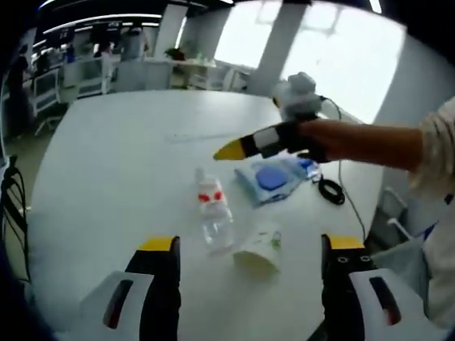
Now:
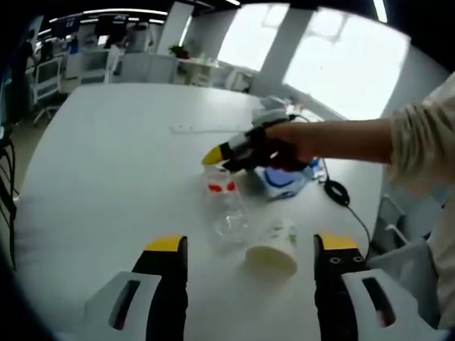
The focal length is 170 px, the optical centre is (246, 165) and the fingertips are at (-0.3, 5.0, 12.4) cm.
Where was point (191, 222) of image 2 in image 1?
[184, 227]
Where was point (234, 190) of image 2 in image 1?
[220, 199]
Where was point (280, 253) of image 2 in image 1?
[263, 258]
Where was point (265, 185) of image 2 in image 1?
[256, 189]
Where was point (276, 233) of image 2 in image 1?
[260, 238]
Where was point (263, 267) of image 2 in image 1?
[248, 270]
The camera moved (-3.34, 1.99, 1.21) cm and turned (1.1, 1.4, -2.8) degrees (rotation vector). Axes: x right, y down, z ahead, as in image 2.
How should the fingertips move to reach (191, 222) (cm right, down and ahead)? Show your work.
Same point in image 1: (184, 227)
Lens distortion: too large to triangulate
Depth by eye ~ 24.9 cm
Right of the camera ~ -8.7 cm
Down from the camera ~ 9.1 cm
Offset = (right, down, depth) - fingertips = (-8.7, 9.1, 24.9) - (-0.3, 5.0, 12.4) = (-8.4, 4.1, 12.5) cm
Would the fingertips close on that exact spot? no
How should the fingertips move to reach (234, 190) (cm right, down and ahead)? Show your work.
Same point in image 1: (220, 199)
Lens distortion: small
Corrected for the turn = (220, 199) rotated by (-1.1, -1.4, 2.8) degrees = (214, 201)
Disparity in x = 214 - 234 = -20 px
Pixels from centre = 214 - 246 = -32 px
Depth = (focal length * move right - pixels from centre * move ahead) / disparity = (170 * (-3.34) - (-32) * 1.21) / (-20) = (-567.8 - (-38.72)) / (-20) = -529.08 / (-20) = 26.5 cm
Right of the camera = (x - centre x) * depth / focal length = (234 - 246) * 26.5 / 170 = -1.9 cm
Down from the camera = (y - centre y) * depth / focal length = (190 - 165) * 26.5 / 170 = 3.9 cm
Offset = (right, down, depth) - fingertips = (-1.9, 3.9, 26.5) - (-0.3, 5.0, 12.4) = (-1.6, -1.1, 14.1) cm
Would the fingertips close on that exact spot? no
